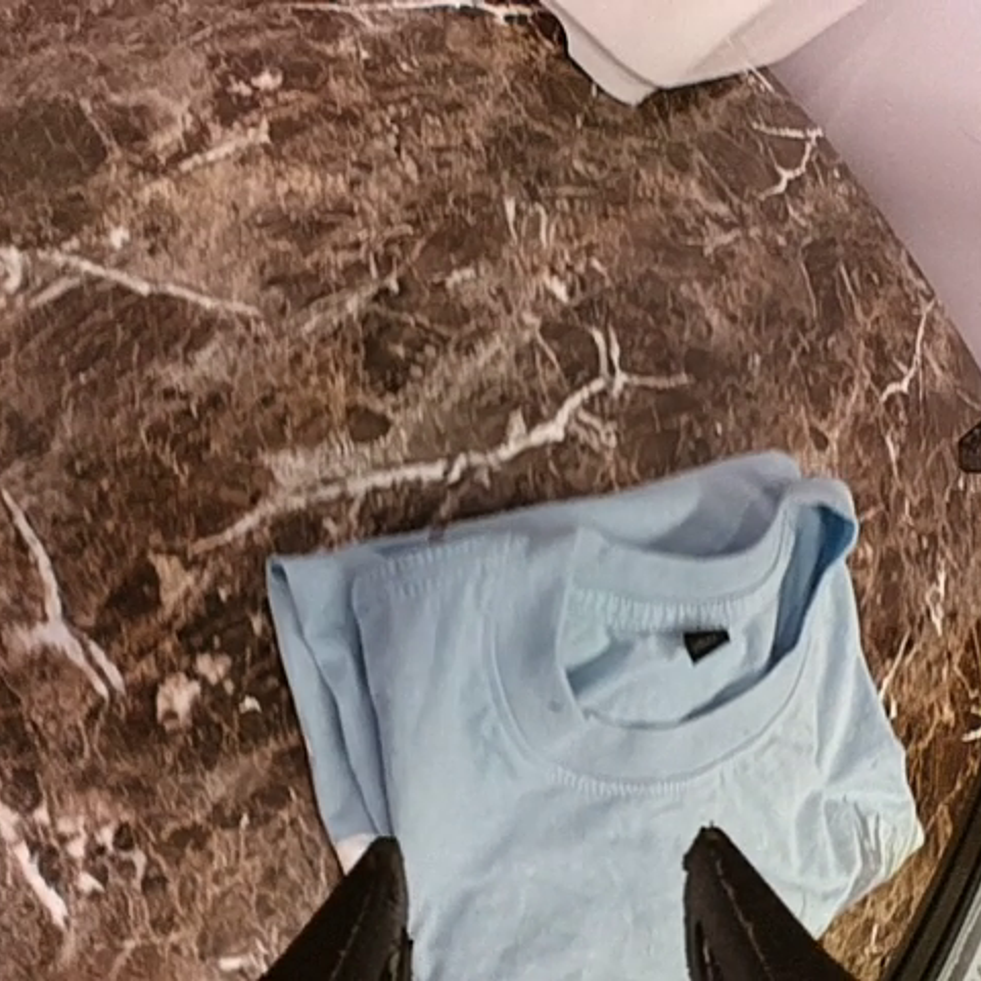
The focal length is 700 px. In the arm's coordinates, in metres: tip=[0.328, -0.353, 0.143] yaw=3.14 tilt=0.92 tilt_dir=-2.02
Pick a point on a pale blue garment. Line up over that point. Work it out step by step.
Pale blue garment: pixel (505, 706)
Spot straight below the gripper: (355, 809)
Error right in the picture ≈ 0.043 m
Error up in the picture ≈ 0.032 m
Picture right, in the arm's axes = (cos(yaw), sin(yaw)) = (cos(3.14), sin(3.14)) = (-1.000, 0.002)
Picture up, in the arm's axes = (-sin(yaw), cos(yaw)) = (-0.002, -1.000)
Move = error right × picture right + error up × picture up = 0.043 × (-1.000, 0.002) + 0.032 × (-0.002, -1.000) = (-0.043, -0.032) m
New position = tip + move = (0.328, -0.353) + (-0.043, -0.032) = (0.285, -0.385) m
Length of the move = √((-0.043)² + (-0.032)²) = 0.054 m
Lined up to begin with (within 0.02 m)? 0.054 ≥ 0.02, so no
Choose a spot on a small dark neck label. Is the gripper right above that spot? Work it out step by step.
Small dark neck label: pixel (702, 642)
Spot straight below the gripper: (355, 809)
Error right in the picture ≈ 0.122 m
Error up in the picture ≈ 0.055 m
Picture right, in the arm's axes = (cos(yaw), sin(yaw)) = (cos(3.14), sin(3.14)) = (-1.000, 0.002)
Picture up, in the arm's axes = (-sin(yaw), cos(yaw)) = (-0.002, -1.000)
Move = error right × picture right + error up × picture up = 0.122 × (-1.000, 0.002) + 0.055 × (-0.002, -1.000) = (-0.122, -0.055) m
New position = tip + move = (0.328, -0.353) + (-0.122, -0.055) = (0.206, -0.408) m
Length of the move = √((-0.122)² + (-0.055)²) = 0.134 m
Lined up (within 0.02 m)? 0.134 ≥ 0.02, so no
